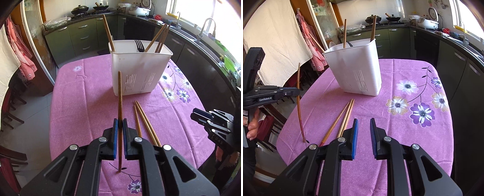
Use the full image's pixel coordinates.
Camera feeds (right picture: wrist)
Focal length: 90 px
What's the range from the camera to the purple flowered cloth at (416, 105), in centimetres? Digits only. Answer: 22.1
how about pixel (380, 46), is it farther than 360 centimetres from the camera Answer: No
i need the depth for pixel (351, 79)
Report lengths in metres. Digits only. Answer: 0.262
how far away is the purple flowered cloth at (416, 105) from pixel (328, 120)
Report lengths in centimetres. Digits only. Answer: 25.7
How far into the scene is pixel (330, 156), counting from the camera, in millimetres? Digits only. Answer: 57
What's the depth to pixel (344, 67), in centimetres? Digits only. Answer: 23.1
